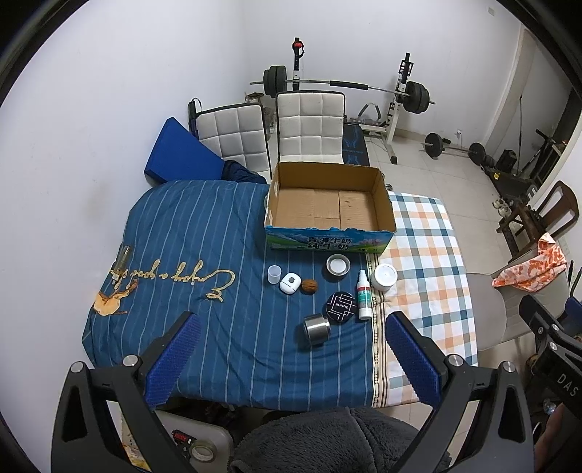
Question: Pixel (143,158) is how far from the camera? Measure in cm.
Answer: 63.4 cm

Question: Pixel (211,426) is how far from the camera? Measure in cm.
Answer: 55.5 cm

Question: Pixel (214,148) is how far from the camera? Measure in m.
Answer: 1.053 m

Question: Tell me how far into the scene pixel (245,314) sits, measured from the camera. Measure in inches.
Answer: 19.2 in

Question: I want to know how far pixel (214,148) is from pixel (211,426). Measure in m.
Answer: 1.251 m

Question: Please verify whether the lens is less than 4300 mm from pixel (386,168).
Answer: yes

